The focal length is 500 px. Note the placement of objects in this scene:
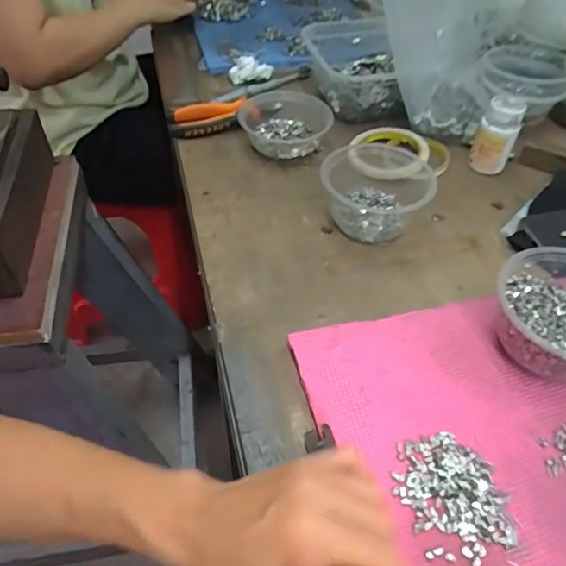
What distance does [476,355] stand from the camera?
1.349 feet

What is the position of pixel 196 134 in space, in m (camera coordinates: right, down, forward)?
(-0.107, -0.184, 0.613)

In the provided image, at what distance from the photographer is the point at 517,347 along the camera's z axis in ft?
1.26

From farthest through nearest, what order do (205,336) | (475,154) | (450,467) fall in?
(205,336)
(475,154)
(450,467)

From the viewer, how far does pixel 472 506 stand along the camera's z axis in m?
0.33

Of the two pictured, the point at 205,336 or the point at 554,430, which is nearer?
the point at 554,430

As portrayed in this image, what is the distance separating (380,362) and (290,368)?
0.07 meters

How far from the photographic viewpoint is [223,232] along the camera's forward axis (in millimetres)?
526

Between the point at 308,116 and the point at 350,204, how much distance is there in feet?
0.58

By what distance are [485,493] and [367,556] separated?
0.442ft

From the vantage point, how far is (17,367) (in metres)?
0.51

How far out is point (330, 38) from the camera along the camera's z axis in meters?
0.72

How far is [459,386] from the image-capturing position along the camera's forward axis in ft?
1.29

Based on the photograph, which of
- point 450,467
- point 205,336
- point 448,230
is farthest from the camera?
point 205,336

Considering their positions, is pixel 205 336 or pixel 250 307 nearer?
pixel 250 307

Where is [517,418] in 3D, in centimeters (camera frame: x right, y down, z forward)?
(17.7, 10.2, 37.5)

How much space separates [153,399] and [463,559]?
0.93 metres

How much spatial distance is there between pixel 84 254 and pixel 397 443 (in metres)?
0.57

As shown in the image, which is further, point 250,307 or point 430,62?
point 430,62

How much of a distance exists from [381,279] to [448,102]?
282 mm

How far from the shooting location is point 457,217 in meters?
0.55

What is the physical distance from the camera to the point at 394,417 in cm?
37.3

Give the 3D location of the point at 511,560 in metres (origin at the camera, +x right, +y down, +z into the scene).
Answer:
(0.143, 0.174, 0.312)
